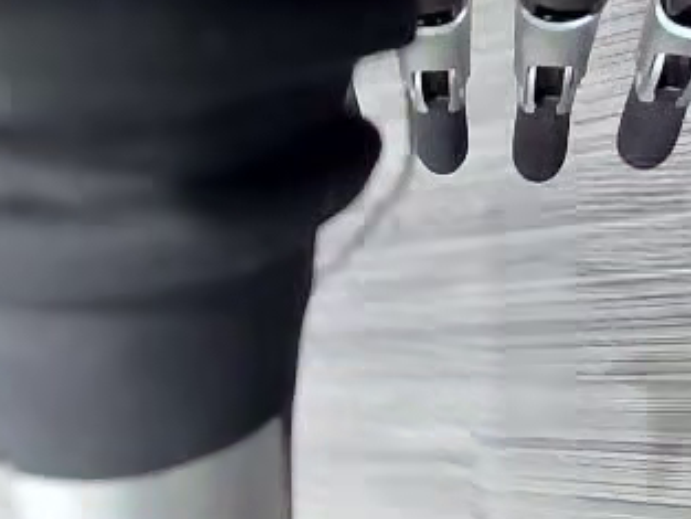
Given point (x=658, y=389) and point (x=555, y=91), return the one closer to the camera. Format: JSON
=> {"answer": "point (x=555, y=91)"}
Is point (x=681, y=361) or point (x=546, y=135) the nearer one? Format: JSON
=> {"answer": "point (x=546, y=135)"}
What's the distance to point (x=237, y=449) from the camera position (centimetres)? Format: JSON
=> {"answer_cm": 7.6}
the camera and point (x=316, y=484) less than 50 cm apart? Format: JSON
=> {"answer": false}
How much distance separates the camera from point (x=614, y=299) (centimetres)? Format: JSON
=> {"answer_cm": 57.9}
